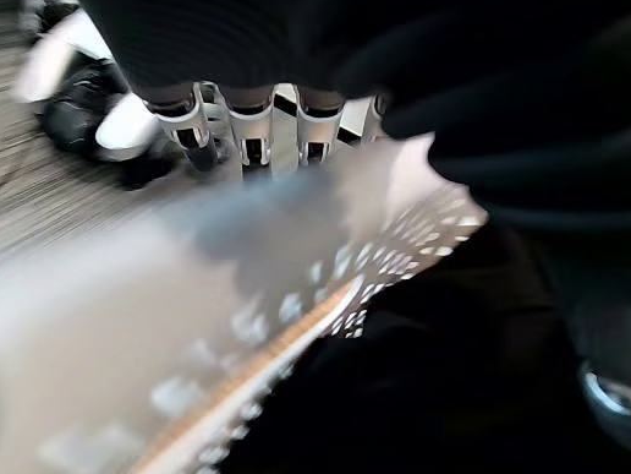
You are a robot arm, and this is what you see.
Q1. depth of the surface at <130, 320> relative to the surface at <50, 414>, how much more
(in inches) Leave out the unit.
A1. 1.9

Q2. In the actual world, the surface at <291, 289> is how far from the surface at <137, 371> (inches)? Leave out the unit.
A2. 2.3

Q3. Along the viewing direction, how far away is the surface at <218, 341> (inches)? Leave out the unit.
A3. 5.2

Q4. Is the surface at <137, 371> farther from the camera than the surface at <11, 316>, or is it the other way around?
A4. surface at <11, 316>

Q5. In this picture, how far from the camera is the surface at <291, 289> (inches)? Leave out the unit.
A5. 5.3

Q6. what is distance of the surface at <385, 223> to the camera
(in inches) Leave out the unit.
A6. 4.4

